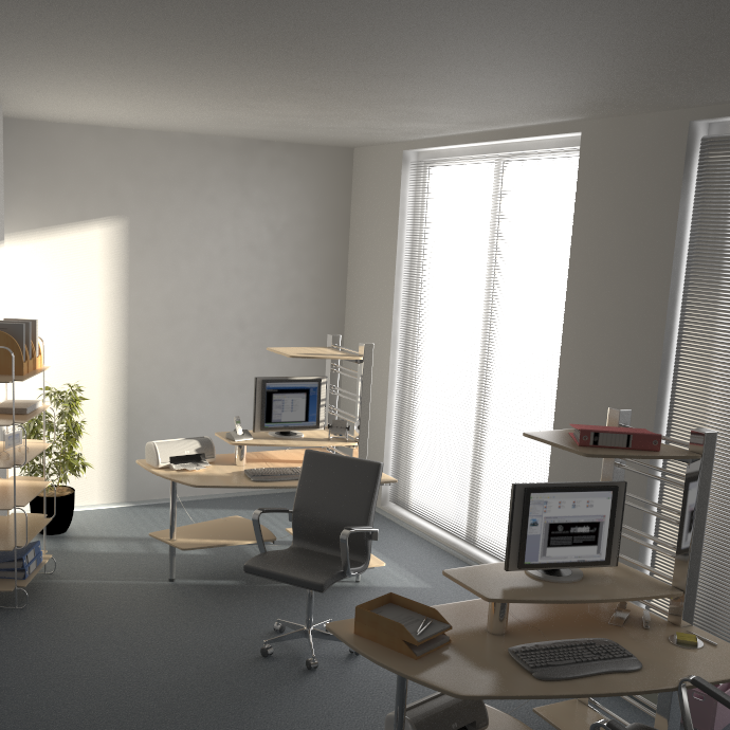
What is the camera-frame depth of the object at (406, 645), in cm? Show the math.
Edge pixels: (354, 629), (449, 642)
Real size across the line of sight ≈ 37.6 cm
Apparent size = √((449 − 354)² + (642 − 629)²) = 96 px
Focal length ≈ 940 px
Depth = focal length × real size ÷ apparent size = 940 × 37.6 ÷ 96 = 368.2 cm
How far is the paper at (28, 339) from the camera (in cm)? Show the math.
Edge pixels: (25, 318), (25, 358)
Real size across the line of sight ≈ 24.7 cm
Apparent size = 358 − 318 = 40 px
Depth = focal length × real size ÷ apparent size = 940 × 24.7 ÷ 40 = 580.5 cm
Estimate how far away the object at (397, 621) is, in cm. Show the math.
Edge pixels: (355, 609), (452, 627)
Real size across the line of sight ≈ 38.5 cm
Apparent size = √((452 − 355)² + (627 − 609)²) = 99 px
Depth = focal length × real size ÷ apparent size = 940 × 38.5 ÷ 99 = 365.6 cm
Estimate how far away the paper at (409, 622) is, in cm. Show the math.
Edge pixels: (371, 610), (437, 635)
Real size across the line of sight ≈ 27.6 cm
Apparent size = √((437 − 371)² + (635 − 610)²) = 71 px
Depth = focal length × real size ÷ apparent size = 940 × 27.6 ÷ 71 = 365.4 cm
